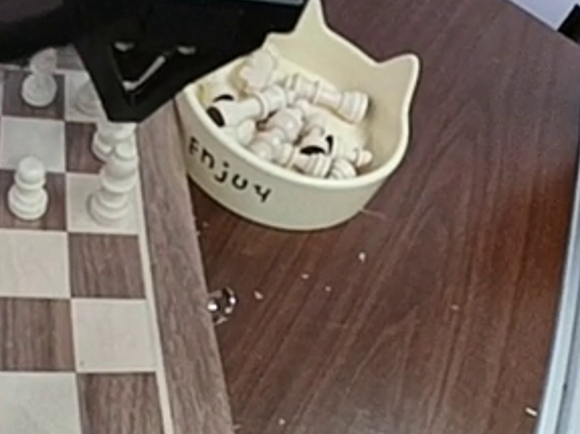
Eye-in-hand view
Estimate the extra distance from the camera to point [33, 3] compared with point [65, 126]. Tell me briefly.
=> Depth difference is 76 mm.
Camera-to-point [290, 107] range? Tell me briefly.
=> It's about 366 mm away.
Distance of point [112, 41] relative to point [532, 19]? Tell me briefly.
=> Roughly 513 mm.
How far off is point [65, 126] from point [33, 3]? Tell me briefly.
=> They're about 126 mm apart.
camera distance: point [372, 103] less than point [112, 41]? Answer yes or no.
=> no
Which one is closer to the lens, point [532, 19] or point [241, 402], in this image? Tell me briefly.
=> Point [241, 402].
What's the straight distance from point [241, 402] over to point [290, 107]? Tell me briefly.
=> Straight line: 164 mm.
